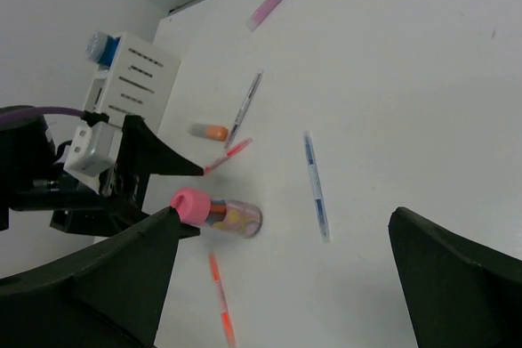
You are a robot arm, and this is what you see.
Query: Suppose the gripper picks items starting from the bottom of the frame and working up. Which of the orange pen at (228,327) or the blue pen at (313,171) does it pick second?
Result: The blue pen.
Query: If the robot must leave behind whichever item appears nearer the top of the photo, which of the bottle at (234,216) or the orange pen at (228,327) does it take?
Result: The orange pen.
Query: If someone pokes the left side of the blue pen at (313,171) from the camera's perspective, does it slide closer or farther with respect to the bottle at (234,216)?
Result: Farther.
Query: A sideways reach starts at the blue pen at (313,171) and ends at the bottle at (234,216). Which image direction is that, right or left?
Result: Left.
